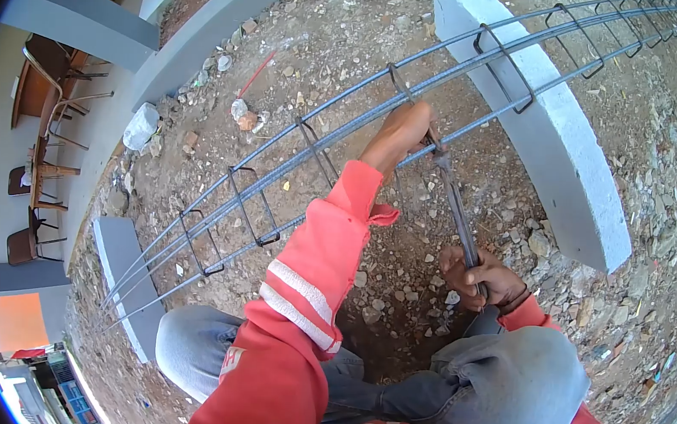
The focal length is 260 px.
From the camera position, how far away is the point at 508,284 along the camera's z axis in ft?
1.062

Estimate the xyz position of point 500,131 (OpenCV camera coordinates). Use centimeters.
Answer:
(35.1, -17.4, 47.1)

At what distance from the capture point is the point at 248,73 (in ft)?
2.326

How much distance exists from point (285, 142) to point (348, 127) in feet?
1.152

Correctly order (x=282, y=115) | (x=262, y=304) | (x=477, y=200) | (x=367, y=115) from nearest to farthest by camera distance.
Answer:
(x=262, y=304) < (x=367, y=115) < (x=477, y=200) < (x=282, y=115)

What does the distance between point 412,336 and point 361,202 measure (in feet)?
1.381

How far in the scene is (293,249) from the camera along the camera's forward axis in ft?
0.906

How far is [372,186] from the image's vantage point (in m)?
0.299

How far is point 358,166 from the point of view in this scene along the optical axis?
29.5 centimetres

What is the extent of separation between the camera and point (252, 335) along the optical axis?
0.766ft

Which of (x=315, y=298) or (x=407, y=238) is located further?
(x=407, y=238)

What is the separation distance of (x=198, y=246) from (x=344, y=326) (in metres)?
0.530

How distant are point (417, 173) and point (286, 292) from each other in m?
0.406

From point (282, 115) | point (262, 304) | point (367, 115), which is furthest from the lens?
point (282, 115)

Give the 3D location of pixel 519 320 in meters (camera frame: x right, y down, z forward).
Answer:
(0.277, 0.172, 0.307)

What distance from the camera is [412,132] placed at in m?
0.299

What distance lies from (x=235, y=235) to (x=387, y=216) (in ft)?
1.809

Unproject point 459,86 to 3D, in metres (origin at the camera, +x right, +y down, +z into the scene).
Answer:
(0.267, -0.281, 0.490)

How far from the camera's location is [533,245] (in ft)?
1.457

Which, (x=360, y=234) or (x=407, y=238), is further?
(x=407, y=238)

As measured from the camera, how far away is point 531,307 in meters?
0.304

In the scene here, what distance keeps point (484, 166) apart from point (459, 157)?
0.060 meters

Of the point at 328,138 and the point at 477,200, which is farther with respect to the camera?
the point at 477,200
